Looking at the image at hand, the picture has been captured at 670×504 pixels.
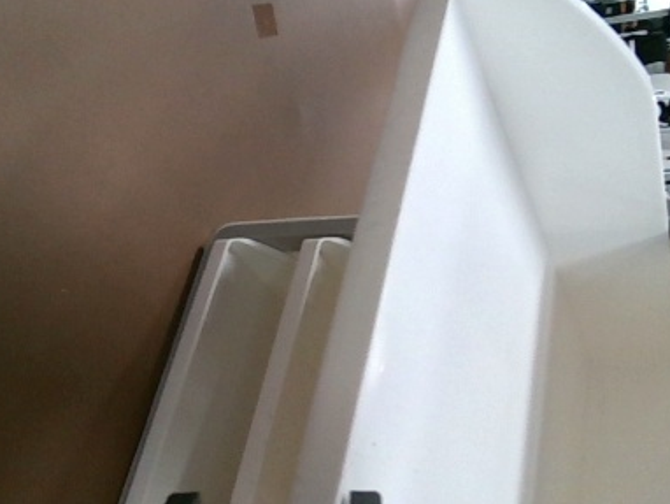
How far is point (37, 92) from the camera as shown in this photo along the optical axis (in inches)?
12.96

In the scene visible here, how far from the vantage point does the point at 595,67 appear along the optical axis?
0.276m

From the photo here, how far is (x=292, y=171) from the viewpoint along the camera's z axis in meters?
0.551

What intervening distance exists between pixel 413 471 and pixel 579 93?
169mm

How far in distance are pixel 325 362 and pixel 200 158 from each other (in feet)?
1.008

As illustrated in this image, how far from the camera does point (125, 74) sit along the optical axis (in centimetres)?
38.3

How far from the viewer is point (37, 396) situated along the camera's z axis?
1.059ft

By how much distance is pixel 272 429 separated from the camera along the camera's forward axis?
34.2 cm

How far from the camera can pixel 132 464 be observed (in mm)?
370

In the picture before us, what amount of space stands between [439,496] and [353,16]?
534mm

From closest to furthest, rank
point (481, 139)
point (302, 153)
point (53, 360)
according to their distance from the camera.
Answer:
1. point (481, 139)
2. point (53, 360)
3. point (302, 153)

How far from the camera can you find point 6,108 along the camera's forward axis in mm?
312

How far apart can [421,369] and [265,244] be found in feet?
0.693

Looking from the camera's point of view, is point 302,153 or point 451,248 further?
point 302,153

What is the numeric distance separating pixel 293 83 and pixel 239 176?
11.8cm

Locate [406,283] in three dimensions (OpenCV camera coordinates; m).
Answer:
(0.024, 0.011, 0.229)

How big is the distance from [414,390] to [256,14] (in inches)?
14.53

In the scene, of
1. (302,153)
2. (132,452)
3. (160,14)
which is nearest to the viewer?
(132,452)

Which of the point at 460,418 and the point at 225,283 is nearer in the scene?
the point at 460,418

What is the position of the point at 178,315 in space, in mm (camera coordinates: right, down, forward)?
(-97, 39, 418)

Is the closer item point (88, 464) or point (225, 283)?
point (88, 464)

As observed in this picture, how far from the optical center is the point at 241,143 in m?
0.486

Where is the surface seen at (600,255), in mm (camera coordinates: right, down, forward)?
(133, 2, 344)
